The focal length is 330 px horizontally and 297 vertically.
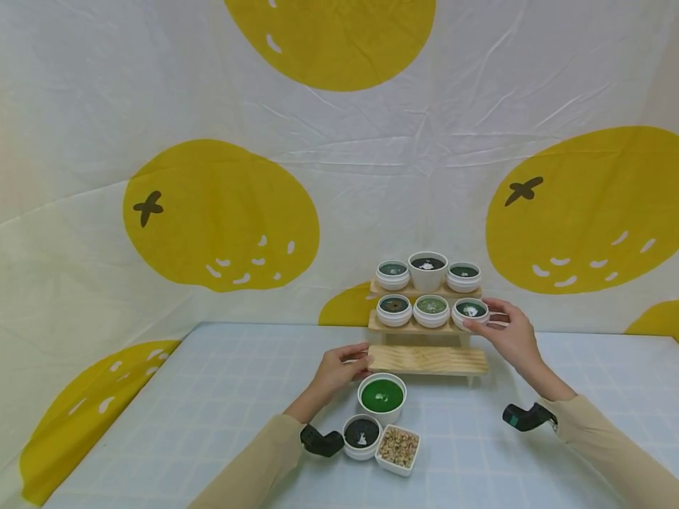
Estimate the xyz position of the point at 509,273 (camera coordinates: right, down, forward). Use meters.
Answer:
(0.312, 0.040, 0.569)

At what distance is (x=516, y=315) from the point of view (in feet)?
1.523

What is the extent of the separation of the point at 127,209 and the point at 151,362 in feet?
1.070

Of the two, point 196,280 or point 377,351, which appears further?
point 196,280

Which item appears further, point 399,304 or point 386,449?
point 399,304

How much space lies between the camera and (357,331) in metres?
0.708

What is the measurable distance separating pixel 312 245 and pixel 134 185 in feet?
0.943

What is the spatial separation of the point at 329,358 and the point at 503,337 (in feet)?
0.903

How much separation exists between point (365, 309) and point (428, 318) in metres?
0.183

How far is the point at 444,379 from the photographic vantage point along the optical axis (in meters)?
0.570

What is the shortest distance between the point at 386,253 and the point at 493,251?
0.191m

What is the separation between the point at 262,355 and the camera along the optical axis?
679mm

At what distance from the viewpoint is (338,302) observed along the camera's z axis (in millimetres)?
689

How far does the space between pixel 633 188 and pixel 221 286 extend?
0.748 metres

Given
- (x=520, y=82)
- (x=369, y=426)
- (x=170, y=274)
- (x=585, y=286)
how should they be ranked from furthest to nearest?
(x=170, y=274) > (x=585, y=286) > (x=369, y=426) > (x=520, y=82)

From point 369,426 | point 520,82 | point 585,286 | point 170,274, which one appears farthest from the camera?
point 170,274

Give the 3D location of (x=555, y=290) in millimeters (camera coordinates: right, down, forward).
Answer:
(407, 76, 573)

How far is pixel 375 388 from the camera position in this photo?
52.8 centimetres

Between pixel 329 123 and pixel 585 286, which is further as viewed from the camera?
pixel 585 286

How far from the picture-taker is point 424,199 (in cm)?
52.8

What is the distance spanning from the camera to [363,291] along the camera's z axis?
664 millimetres

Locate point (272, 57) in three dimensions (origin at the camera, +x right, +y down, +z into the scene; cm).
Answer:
(-8.6, -28.6, 44.0)

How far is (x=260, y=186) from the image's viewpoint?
553mm
